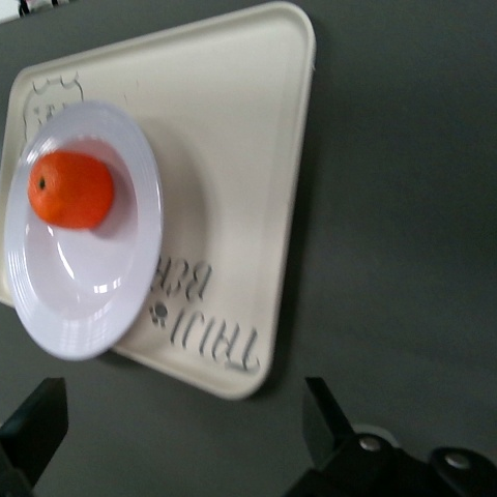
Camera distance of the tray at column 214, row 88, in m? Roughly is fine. roughly 0.31 metres
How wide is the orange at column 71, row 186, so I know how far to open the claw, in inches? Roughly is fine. roughly 3 inches
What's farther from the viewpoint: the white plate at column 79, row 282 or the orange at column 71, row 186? the white plate
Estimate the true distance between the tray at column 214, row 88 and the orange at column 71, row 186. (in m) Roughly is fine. roughly 0.14 metres
